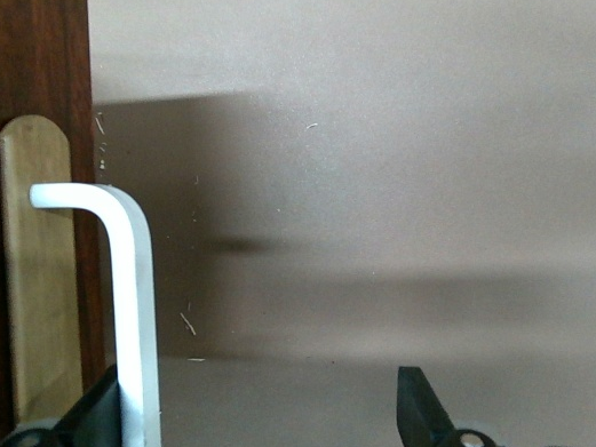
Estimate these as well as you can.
the white bar camera range	13.3 cm
lens-to-spot at (478, 277) distance	26.2 cm
